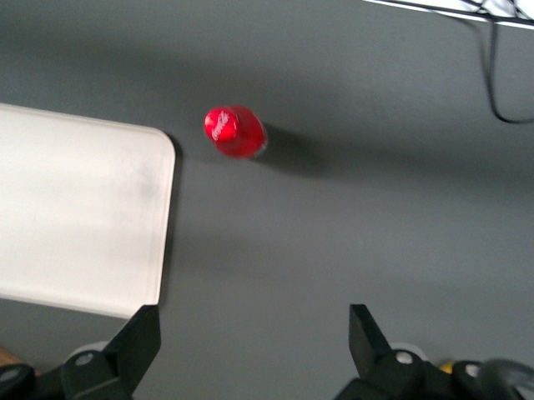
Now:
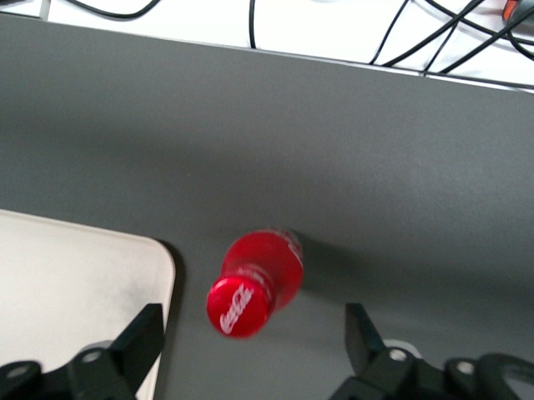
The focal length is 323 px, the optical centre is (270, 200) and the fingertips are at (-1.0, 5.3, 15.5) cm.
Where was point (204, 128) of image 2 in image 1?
[190, 43]
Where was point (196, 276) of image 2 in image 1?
[191, 158]
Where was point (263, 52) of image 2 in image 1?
out of view
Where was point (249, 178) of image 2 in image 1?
[228, 82]
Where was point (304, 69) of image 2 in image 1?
out of view
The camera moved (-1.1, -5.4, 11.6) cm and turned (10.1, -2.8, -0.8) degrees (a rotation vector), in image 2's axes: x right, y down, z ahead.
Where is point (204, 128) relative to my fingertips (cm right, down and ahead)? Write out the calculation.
Match in image 1: (190, 43)
Lens distortion: small, but the shift is too small to rely on once the turn is undone
Depth by eye ≈ 30.6 cm
Right of the camera = (x - centre x) * depth / focal length = (204 - 270) * 30.6 / 323 = -6.3 cm
Down from the camera = (y - centre y) * depth / focal length = (128 - 200) * 30.6 / 323 = -6.8 cm
From the fingertips = (right, down, depth) - fingertips = (-6.3, -6.8, 30.6) - (-1.0, 5.3, 15.5) = (-5.3, -12.1, 15.1) cm
Is that point where the fingertips would close? no
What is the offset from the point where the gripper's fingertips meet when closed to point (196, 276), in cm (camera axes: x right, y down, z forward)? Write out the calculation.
Match in image 1: (191, 158)
Lens distortion: small
Corrected for the turn = (191, 158) rotated by (-10.1, 2.8, 0.8) degrees = (208, 214)
Disparity in y = 214 - 276 = -62 px
Pixels from centre = 214 - 200 = 14 px
Depth = (focal length * move down - pixels from centre * move ahead) / disparity = (323 * (-5.4) - 14 * 11.6) / (-62) = (-1744.2 - 162.4) / (-62) = -1906.6 / (-62) = 30.8 cm
Right of the camera = (x - centre x) * depth / focal length = (196 - 270) * 30.8 / 323 = -7.1 cm
Down from the camera = (y - centre y) * depth / focal length = (276 - 200) * 30.8 / 323 = 7.2 cm
From the fingertips = (right, down, depth) - fingertips = (-7.1, 7.2, 30.8) - (-1.0, 5.3, 15.5) = (-6.1, 1.9, 15.3) cm
Is that point where the fingertips would close? no
